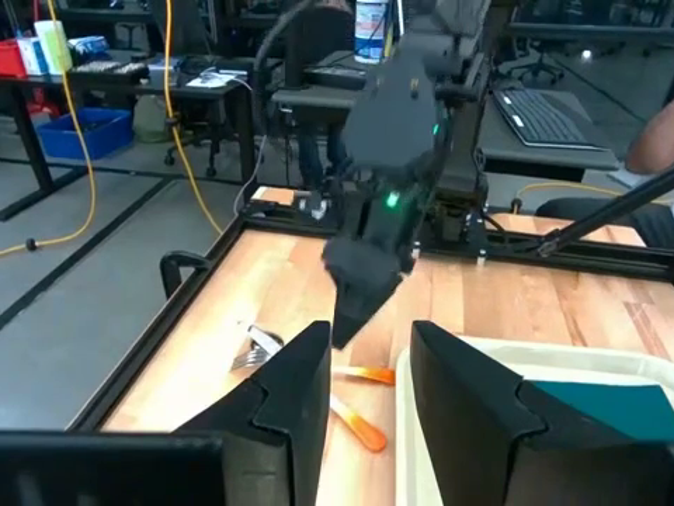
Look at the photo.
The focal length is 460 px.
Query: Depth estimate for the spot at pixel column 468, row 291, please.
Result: That's 27.6 inches.
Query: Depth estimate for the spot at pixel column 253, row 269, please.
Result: That's 28.9 inches.
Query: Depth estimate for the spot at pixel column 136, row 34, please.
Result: That's 134.4 inches.
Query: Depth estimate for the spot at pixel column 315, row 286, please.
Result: That's 27.6 inches.
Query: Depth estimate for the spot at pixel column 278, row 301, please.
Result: That's 26.4 inches.
